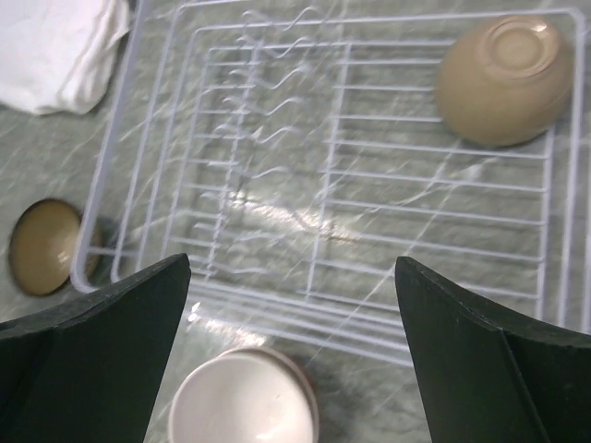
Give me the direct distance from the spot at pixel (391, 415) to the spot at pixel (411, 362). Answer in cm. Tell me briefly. Roughly 5.2 cm.
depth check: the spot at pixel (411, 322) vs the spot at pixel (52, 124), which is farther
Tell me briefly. The spot at pixel (52, 124), it's more distant.
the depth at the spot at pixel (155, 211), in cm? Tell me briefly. 44.1 cm, roughly.
